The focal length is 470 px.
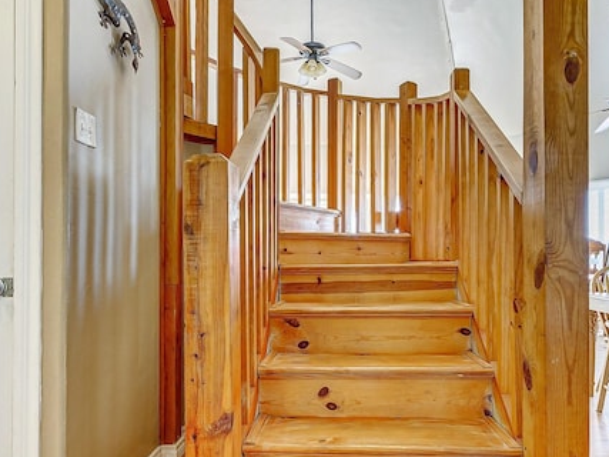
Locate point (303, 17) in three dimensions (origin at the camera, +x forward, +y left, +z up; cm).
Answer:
(611, 1, 271)

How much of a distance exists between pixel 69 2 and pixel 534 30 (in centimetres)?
154

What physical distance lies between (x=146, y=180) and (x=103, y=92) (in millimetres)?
484

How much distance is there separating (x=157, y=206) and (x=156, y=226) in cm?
10

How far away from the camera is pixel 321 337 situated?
216 centimetres

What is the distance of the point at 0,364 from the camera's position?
1638 mm

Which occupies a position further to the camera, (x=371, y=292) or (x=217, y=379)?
(x=371, y=292)

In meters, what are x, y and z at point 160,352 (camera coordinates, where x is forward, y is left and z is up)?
(2.37, 0.70, -0.60)

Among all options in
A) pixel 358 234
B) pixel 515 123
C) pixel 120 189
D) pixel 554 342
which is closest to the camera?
pixel 554 342

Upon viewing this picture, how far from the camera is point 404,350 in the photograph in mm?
2112

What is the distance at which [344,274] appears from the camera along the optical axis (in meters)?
2.46

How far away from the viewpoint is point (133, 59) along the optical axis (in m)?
2.10

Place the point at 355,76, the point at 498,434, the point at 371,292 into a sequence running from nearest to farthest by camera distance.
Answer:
the point at 498,434
the point at 371,292
the point at 355,76

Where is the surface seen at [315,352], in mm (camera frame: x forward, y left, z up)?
(2150, -55, -558)

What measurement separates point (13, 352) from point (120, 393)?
0.49 m

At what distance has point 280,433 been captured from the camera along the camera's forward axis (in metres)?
1.74

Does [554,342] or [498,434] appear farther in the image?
[498,434]

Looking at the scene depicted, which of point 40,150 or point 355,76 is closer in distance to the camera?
point 40,150

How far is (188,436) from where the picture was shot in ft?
4.66

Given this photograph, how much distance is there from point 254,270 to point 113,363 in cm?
67

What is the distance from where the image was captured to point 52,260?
5.31ft

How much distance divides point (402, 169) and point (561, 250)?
2.01m

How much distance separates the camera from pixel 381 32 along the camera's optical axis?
20.4ft
